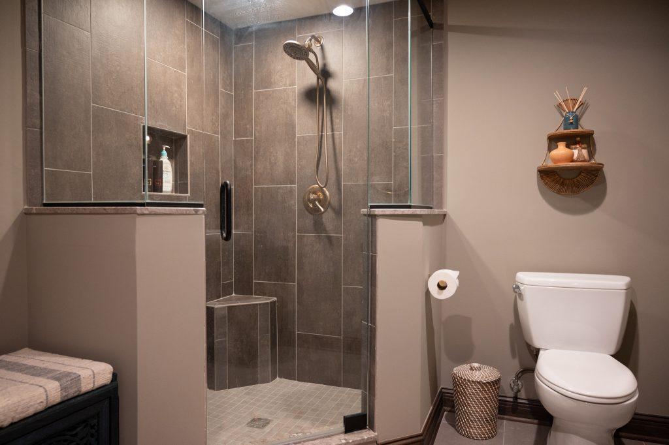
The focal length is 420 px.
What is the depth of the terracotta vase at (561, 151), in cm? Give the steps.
Opposite edges: (549, 153), (574, 153)
Physical size ≈ 12.7 cm
Apparent size = 574 - 549 = 25 px
Depth = focal length * physical size / apparent size = 420 * 12.7 / 25 = 213.4 cm
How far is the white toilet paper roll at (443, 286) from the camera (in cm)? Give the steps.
Opposite edges: (427, 284), (459, 284)
Physical size ≈ 15.4 cm
Apparent size = 459 - 427 = 32 px
Depth = focal length * physical size / apparent size = 420 * 15.4 / 32 = 202.1 cm
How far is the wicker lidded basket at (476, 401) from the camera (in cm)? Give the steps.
Opposite edges: (476, 362), (476, 440)
Physical size ≈ 39.4 cm
Apparent size = 440 - 362 = 78 px
Depth = focal length * physical size / apparent size = 420 * 39.4 / 78 = 212.2 cm
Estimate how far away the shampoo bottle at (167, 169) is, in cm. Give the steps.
Opposite edges: (165, 145), (168, 193)
Physical size ≈ 17.6 cm
Apparent size = sqrt((168 - 165)^2 + (193 - 145)^2) = 48 px
Depth = focal length * physical size / apparent size = 420 * 17.6 / 48 = 154.0 cm
